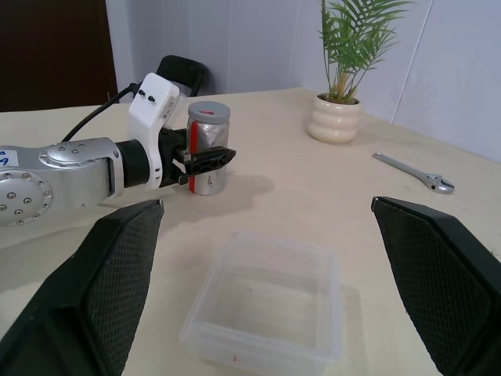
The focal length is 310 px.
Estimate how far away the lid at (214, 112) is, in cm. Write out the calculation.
Physical size: about 4.6 cm
Opposite edges: (189, 112), (229, 112)
Apparent size = 229 - 189 = 40 px
Depth = focal length * physical size / apparent size = 310 * 4.6 / 40 = 35.6 cm
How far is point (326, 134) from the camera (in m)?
0.566
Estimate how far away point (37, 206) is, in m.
0.227
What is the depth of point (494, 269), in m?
0.060
